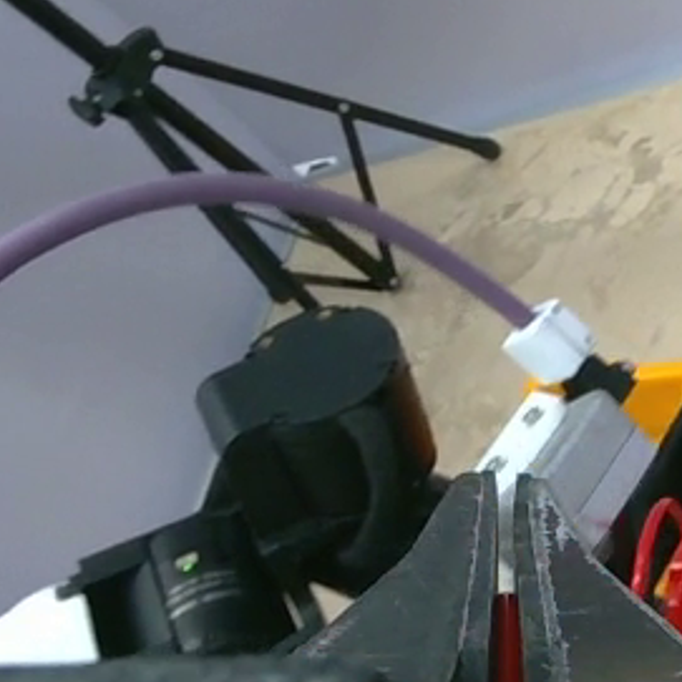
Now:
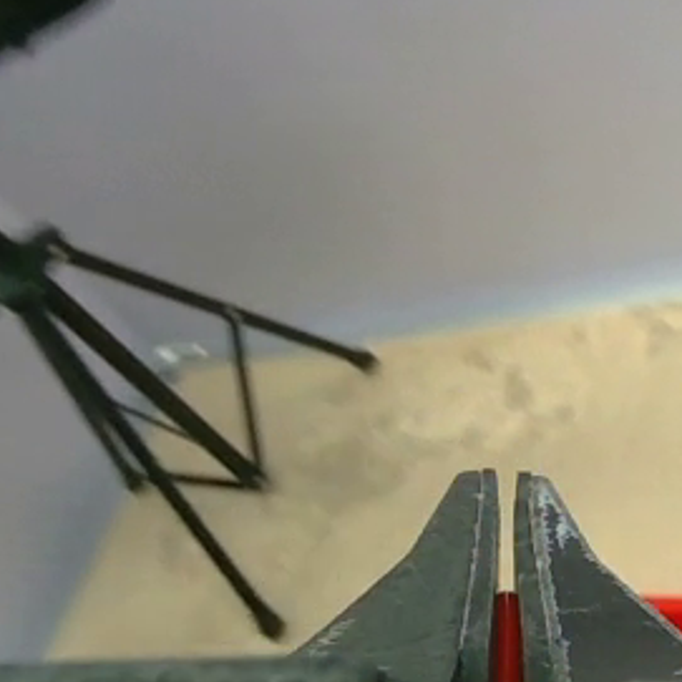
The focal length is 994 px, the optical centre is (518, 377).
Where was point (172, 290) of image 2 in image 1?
[278, 87]
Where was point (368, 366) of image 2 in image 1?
[492, 154]
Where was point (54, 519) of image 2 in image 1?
[211, 336]
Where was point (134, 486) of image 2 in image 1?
[274, 295]
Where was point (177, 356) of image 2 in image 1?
[308, 167]
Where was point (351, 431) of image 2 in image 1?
[478, 223]
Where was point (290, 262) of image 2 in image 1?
[403, 54]
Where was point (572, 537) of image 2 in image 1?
on the gripper
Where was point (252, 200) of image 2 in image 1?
out of view
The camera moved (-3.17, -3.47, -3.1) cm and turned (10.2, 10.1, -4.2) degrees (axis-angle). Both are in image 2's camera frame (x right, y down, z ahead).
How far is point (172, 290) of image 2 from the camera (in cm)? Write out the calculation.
Match in image 1: (278, 87)
Lens distortion: small
Without the rotation = (278, 87) rotated by (-10.2, -10.1, 4.2) degrees = (112, 237)
Disparity in x = 112 − 172 = -60 px
Pixels from centre = 112 − 518 = -406 px
Depth = (focal length × move right − pixels from centre × move ahead) ÷ disparity = (994 × (-3.17) − (-406) × (-3.1)) ÷ (-60) = (-3150.98 − 1258.6) ÷ (-60) = -4409.58 ÷ (-60) = 73.5 cm
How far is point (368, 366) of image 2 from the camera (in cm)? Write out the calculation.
Match in image 1: (492, 154)
Lens distortion: small
Without the rotation = (492, 154) rotated by (-10.2, -10.1, 4.2) degrees = (326, 325)
Disparity in x = 326 − 368 = -42 px
Pixels from centre = 326 − 518 = -192 px
Depth = (focal length × move right − pixels from centre × move ahead) ÷ disparity = (994 × (-3.17) − (-192) × (-3.1)) ÷ (-42) = (-3150.98 − 595.2) ÷ (-42) = -3746.18 ÷ (-42) = 89.2 cm
